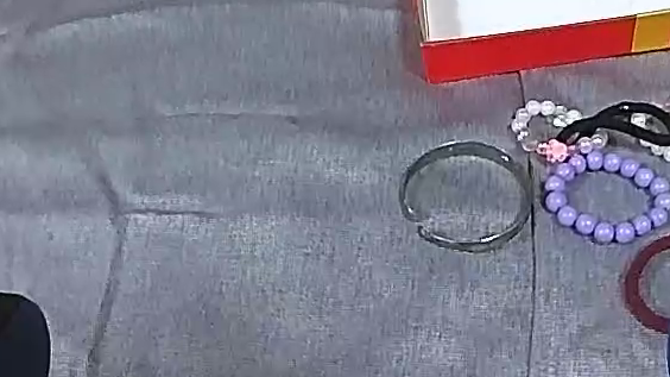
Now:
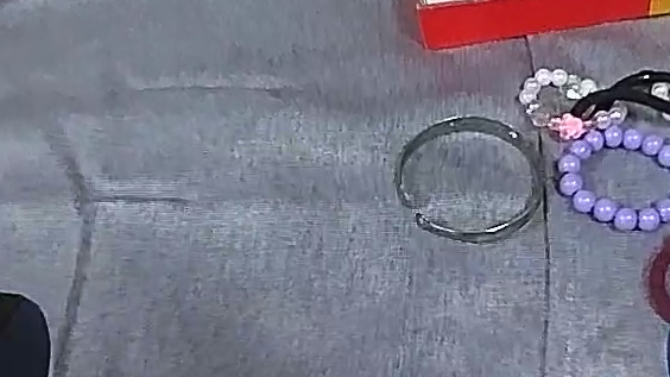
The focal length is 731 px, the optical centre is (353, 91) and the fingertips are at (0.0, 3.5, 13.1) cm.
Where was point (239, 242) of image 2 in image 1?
[259, 249]
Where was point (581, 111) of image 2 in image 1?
[566, 137]
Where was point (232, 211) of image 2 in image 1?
[252, 222]
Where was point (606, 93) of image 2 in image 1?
[589, 121]
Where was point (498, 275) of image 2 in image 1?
[490, 280]
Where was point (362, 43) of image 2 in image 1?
[371, 77]
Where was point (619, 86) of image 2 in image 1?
[601, 115]
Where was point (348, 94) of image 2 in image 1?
[358, 122]
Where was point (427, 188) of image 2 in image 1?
[428, 204]
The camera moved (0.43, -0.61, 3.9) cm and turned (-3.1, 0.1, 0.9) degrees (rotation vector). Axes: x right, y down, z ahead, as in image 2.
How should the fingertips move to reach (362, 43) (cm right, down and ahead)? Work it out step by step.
In image 1: (371, 77)
Lens distortion: small
With the camera's turn undone = (371, 77) rotated by (3.1, -0.1, -0.9) degrees = (369, 37)
Parallax in x = 369 - 362 = 7 px, too small to triangulate
Estimated depth ≈ 38.3 cm
Right of the camera = (x - centre x) × depth / focal length = (362 - 353) × 38.3 / 731 = 0.5 cm
Down from the camera = (y - centre y) × depth / focal length = (43 - 91) × 38.3 / 731 = -2.5 cm
From the fingertips = (right, down, depth) - fingertips = (0.5, -2.5, 38.3) - (0.0, 3.5, 13.1) = (0.5, -6.0, 25.2) cm
Would the fingertips close on that exact spot? no
